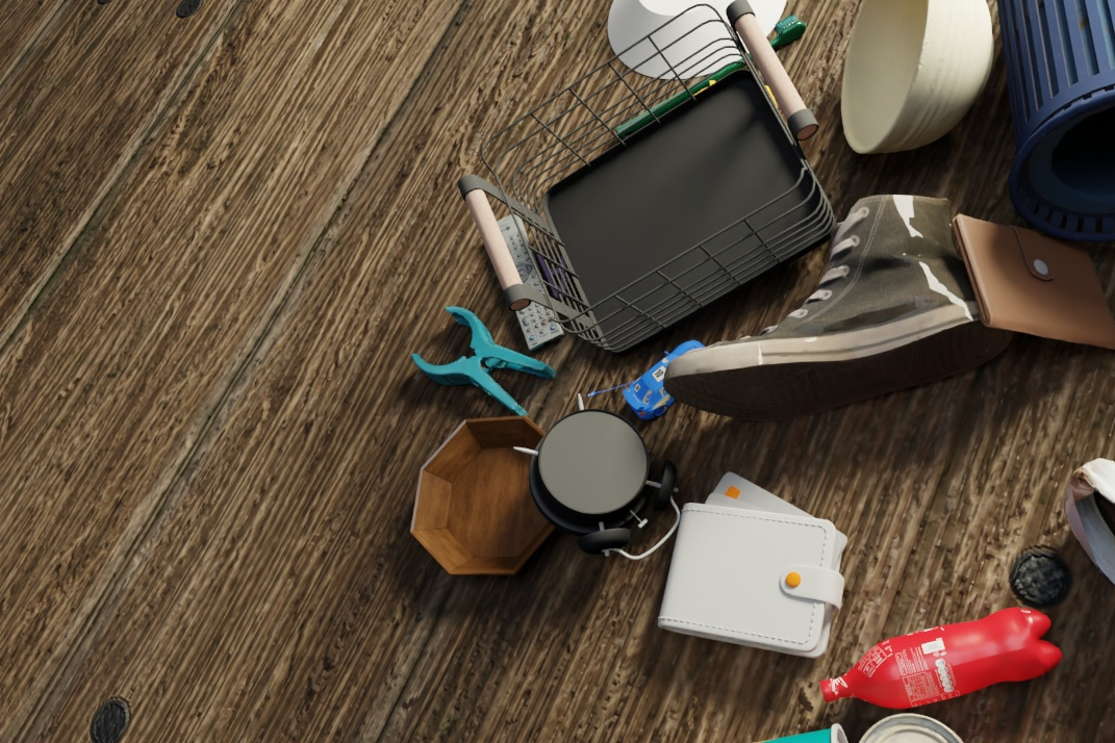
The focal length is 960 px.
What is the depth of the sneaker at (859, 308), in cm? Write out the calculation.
Edge pixels: (668, 392), (961, 255)
True size across the view ≈ 22.9 cm
Apparent size = sqrt((961 - 668)^2 + (392 - 255)^2) = 323 px
Depth = focal length * true size / apparent size = 960 * 22.9 / 323 = 68.1 cm
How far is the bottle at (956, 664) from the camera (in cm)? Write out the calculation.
Edge pixels: (820, 687), (1050, 628)
True size across the view ≈ 14.5 cm
Apparent size = sqrt((1050 - 820)^2 + (687 - 628)^2) = 237 px
Depth = focal length * true size / apparent size = 960 * 14.5 / 237 = 58.7 cm
